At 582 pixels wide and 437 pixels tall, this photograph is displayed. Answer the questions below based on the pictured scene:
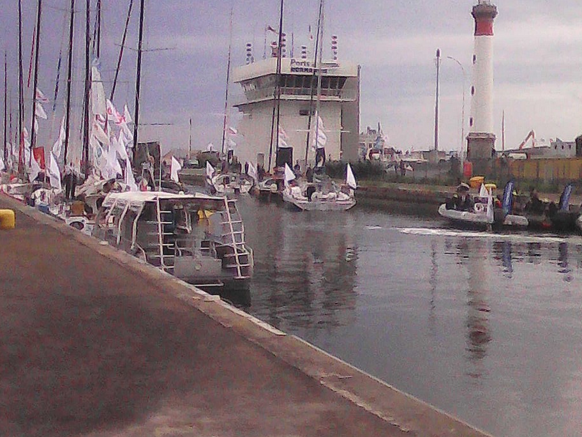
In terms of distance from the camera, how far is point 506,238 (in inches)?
1627

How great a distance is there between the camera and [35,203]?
33948mm

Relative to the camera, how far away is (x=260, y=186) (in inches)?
2772

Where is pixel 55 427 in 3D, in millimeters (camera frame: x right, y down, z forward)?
(-1628, 1442, 6061)

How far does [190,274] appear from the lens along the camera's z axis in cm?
1919

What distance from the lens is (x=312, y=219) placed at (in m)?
51.0

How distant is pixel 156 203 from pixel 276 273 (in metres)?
7.80

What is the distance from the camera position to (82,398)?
6826 mm

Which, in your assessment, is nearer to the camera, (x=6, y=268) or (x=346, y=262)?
(x=6, y=268)

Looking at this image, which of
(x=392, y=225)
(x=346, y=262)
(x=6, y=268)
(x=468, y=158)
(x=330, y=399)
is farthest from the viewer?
(x=468, y=158)

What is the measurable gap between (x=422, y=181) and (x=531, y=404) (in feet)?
206

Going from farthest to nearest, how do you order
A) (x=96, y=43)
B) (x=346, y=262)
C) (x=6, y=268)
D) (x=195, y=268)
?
(x=96, y=43) > (x=346, y=262) > (x=195, y=268) > (x=6, y=268)

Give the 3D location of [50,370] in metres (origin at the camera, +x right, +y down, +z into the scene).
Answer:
(-2.08, 1.31, 7.60)

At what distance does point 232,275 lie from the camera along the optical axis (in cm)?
1992

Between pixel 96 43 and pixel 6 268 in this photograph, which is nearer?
pixel 6 268

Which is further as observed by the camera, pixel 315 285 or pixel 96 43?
pixel 96 43

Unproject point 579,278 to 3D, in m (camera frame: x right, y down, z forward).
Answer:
(9.43, 1.97, 28.98)

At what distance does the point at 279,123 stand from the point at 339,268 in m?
46.4

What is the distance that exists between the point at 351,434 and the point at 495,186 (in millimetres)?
50645

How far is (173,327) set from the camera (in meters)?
9.94

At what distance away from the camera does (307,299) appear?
75.9ft

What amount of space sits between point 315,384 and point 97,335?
2.77m

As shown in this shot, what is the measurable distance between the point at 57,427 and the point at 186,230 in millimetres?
15375
